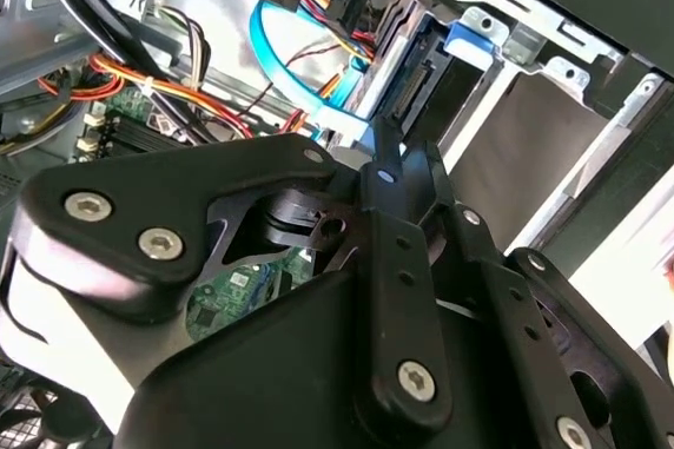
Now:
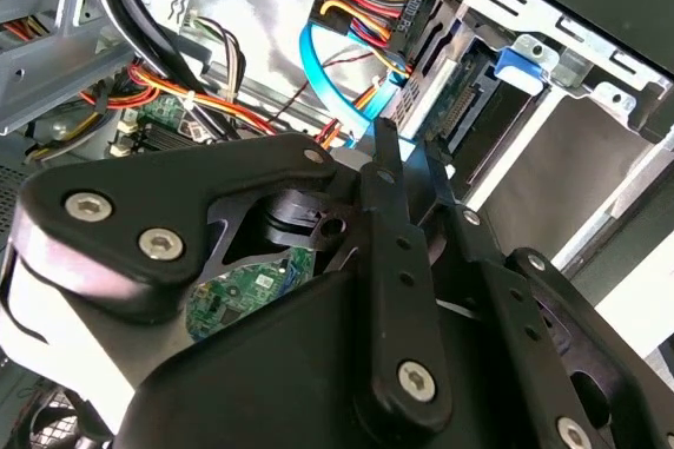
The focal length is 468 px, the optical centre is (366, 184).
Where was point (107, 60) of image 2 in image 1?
[69, 49]
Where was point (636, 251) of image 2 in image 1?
[596, 231]
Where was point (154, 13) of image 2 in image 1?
[114, 0]
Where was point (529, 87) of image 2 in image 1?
[481, 63]
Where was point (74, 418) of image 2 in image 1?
[39, 421]
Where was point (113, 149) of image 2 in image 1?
[80, 142]
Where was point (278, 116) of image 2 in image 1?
[249, 109]
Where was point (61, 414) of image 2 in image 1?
[26, 416]
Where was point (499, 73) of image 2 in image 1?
[448, 48]
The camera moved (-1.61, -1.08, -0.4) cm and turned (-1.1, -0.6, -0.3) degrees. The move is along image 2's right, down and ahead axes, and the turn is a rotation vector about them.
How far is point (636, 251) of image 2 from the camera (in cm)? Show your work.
In image 1: (596, 231)
Lens distortion: small
With the camera's turn undone = (596, 231) rotated by (1.1, 0.6, 0.3) degrees = (601, 223)
Disparity in x = 601 - 636 = -35 px
Pixels from centre = 601 - 366 = 235 px
Depth = (focal length · move right - pixels from centre · move ahead) / disparity = (468 · (-1.61) - 235 · (-0.4)) / (-35) = (-753.48 - (-94)) / (-35) = -659.48 / (-35) = 18.8 cm
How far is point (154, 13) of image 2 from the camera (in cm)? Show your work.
In image 1: (114, 0)
Lens distortion: small
With the camera's turn undone = (114, 0) rotated by (1.1, 0.6, 0.3) degrees = (119, -11)
Disparity in x = 119 - 154 = -35 px
Pixels from centre = 119 - 366 = -247 px
Depth = (focal length · move right - pixels from centre · move ahead) / disparity = (468 · (-1.61) - (-247) · (-0.4)) / (-35) = (-753.48 - 98.8) / (-35) = -852.28 / (-35) = 24.4 cm
